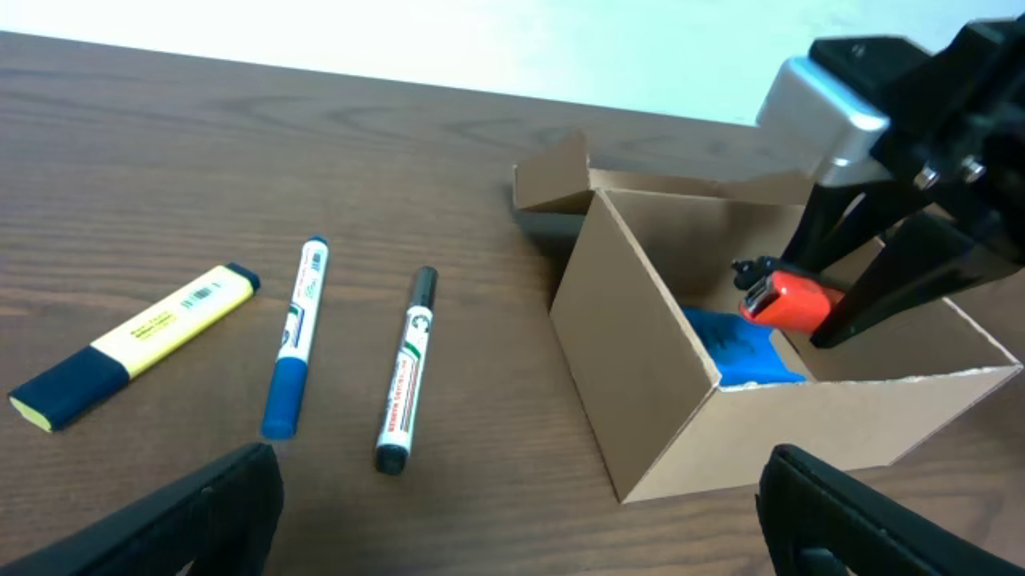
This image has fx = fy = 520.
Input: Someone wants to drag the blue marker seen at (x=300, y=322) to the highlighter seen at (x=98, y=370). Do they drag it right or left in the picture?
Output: left
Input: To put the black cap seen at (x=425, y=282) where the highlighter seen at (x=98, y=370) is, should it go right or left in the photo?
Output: left
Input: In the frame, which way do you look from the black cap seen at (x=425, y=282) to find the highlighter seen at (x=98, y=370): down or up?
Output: down
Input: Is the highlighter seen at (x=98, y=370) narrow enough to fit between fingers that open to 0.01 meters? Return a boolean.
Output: false
